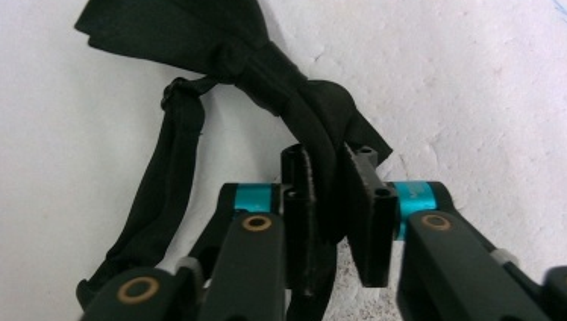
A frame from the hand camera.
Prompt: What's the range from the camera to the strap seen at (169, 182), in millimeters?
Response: The distance between the lens and the strap seen at (169, 182) is 103 millimeters.

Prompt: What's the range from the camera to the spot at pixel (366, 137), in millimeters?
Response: The distance between the lens and the spot at pixel (366, 137) is 94 millimeters.

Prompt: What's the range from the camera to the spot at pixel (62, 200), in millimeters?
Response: The distance between the lens and the spot at pixel (62, 200) is 116 millimeters.

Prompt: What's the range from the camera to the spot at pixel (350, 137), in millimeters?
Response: The distance between the lens and the spot at pixel (350, 137) is 90 millimeters.

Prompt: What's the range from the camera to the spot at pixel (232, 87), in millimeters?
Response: The distance between the lens and the spot at pixel (232, 87) is 112 millimeters.

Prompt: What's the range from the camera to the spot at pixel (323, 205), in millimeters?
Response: The distance between the lens and the spot at pixel (323, 205) is 85 millimeters.

